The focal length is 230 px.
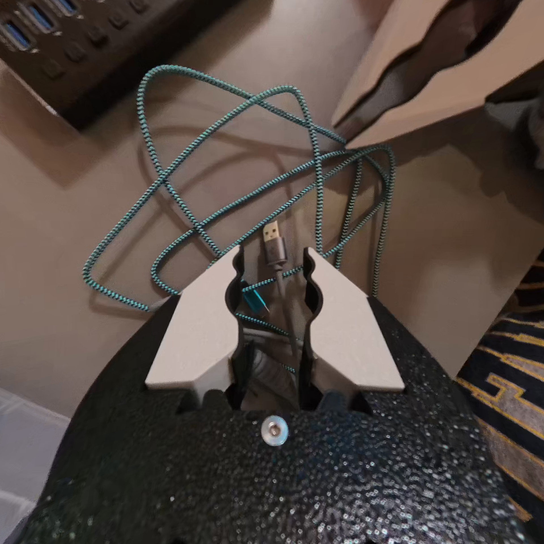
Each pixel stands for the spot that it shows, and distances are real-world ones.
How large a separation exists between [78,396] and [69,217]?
0.11 metres

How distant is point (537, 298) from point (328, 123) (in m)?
0.28

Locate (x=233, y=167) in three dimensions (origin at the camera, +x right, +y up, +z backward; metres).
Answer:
(-0.026, 0.071, -0.155)

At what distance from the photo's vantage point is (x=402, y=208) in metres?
0.18

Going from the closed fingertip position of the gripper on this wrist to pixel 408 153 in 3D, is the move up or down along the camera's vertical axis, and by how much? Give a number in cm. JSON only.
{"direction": "up", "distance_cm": 7.8}

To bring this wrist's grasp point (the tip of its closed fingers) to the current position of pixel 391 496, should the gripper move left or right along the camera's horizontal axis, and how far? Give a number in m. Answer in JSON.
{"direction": "right", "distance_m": 0.021}

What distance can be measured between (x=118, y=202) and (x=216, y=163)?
6.6 cm

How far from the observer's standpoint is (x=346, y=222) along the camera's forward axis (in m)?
0.17

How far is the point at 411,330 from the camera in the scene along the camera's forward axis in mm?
195

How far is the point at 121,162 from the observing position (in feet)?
0.46

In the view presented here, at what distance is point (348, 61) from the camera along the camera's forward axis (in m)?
0.16

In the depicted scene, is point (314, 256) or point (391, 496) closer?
point (391, 496)

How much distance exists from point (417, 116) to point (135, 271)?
0.607ft

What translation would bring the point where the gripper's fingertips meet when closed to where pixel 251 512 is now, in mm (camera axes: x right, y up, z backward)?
(-4, -57, 113)

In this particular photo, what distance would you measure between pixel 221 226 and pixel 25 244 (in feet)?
0.37

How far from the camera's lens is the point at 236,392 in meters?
0.16

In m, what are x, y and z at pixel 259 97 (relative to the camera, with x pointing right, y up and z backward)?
(-0.008, 0.108, -0.142)

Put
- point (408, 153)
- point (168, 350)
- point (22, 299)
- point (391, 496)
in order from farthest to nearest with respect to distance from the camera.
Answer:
point (408, 153) > point (22, 299) > point (168, 350) > point (391, 496)

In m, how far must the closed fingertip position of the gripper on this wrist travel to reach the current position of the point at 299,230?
0.03

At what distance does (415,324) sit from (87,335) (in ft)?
0.80

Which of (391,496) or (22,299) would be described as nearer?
(391,496)

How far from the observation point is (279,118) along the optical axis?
158mm

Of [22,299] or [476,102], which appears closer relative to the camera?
[476,102]

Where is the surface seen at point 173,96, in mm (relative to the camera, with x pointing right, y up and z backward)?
(-62, 110, -144)

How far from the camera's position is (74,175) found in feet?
0.45

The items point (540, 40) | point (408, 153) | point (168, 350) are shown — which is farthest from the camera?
point (408, 153)

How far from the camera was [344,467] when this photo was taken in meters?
0.04
